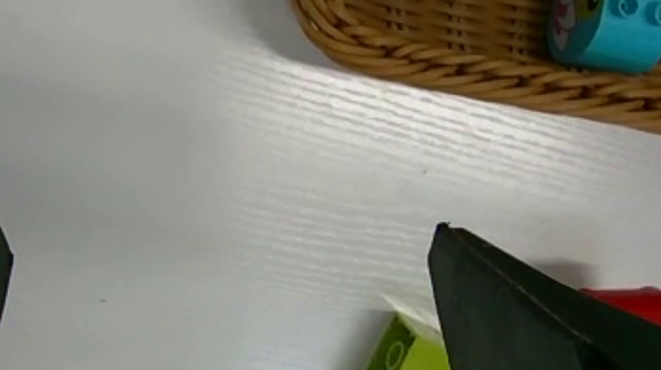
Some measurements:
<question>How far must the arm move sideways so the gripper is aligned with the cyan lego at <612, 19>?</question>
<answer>Right by 6 inches.</answer>
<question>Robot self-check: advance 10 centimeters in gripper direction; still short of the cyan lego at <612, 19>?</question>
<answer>Yes.</answer>
